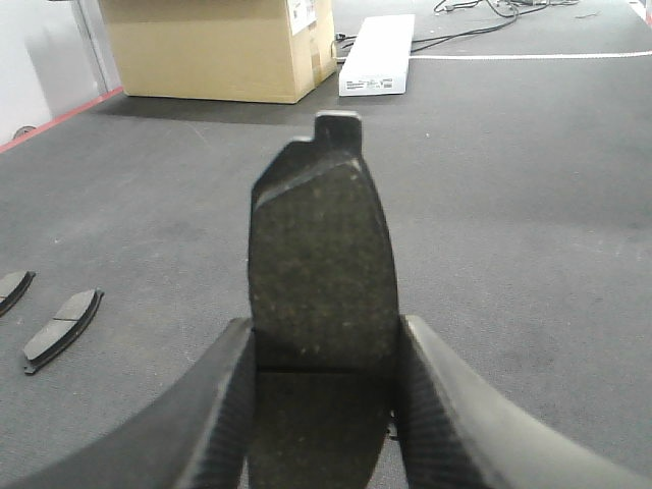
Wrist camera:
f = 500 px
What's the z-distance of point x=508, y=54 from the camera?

124.5 cm

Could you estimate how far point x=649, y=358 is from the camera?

43.0 cm

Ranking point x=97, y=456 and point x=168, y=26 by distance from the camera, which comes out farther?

Point x=168, y=26

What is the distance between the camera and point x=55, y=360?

49.6 cm

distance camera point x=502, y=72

112.8 cm

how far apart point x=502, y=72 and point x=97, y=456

120.1 cm

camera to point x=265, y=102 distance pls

110.2 cm

